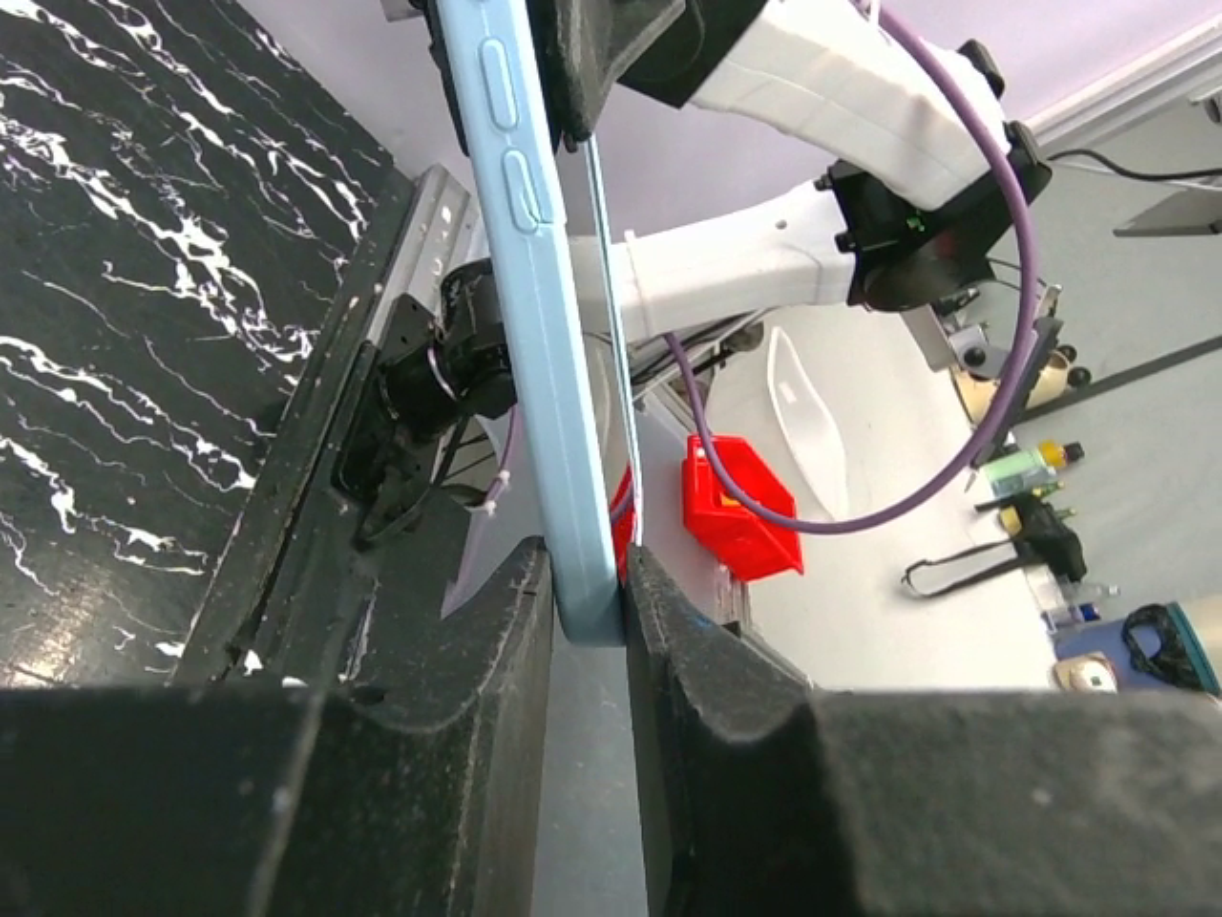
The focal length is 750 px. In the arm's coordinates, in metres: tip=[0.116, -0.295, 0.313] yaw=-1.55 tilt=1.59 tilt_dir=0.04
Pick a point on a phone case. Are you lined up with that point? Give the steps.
Phone case: pixel (535, 287)
Going straight down, the gripper lands at: (5, 821)
Error right in the picture ~ -0.050 m, ignoring height (the point only appears right of the landing spot because of the viewpoint)
Error up in the picture ~ 0.009 m
Picture right, in the arm's axes = (cos(yaw), sin(yaw)) = (cos(-1.55), sin(-1.55)) = (0.021, -1.000)
Picture up, in the arm's axes = (-sin(yaw), cos(yaw)) = (1.000, 0.021)
Move = error right * picture right + error up * picture up = -0.050 * (0.021, -1.000) + 0.009 * (1.000, 0.021) = (0.008, 0.050) m
Goal = tip + move = (0.116, -0.295) + (0.008, 0.050) = (0.124, -0.245) m
Distance to move = sqrt(0.008**2 + 0.050**2) = 0.051 m
Lined up (within 0.02 m)? 0.051 >= 0.02, so no
